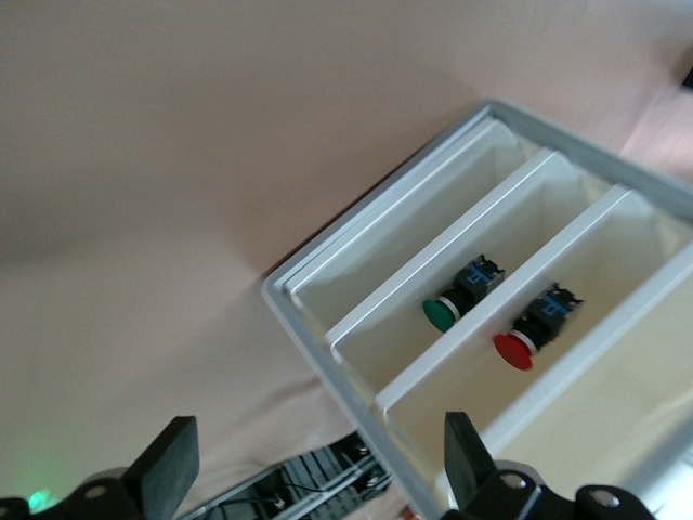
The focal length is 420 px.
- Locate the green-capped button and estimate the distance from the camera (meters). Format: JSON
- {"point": [454, 302], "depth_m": 0.385}
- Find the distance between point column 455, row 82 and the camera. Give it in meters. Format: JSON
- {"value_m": 0.366}
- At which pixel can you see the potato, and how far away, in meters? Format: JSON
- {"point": null, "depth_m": null}
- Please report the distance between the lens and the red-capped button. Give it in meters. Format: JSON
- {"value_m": 0.364}
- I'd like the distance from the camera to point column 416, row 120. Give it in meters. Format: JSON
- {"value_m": 0.369}
